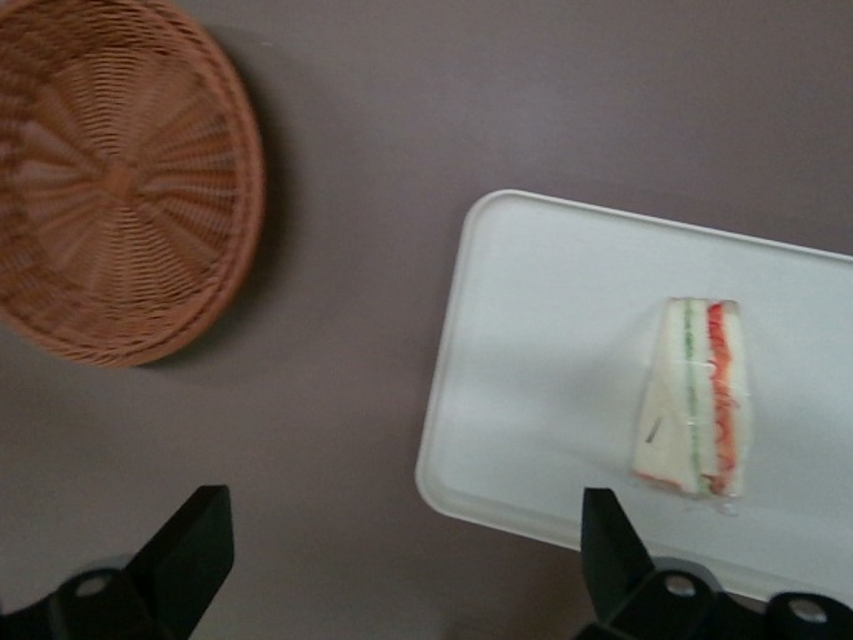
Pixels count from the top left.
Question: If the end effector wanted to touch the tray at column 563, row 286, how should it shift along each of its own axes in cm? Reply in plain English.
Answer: The move is 9.6 cm to the right, 1.6 cm up and 29.8 cm forward.

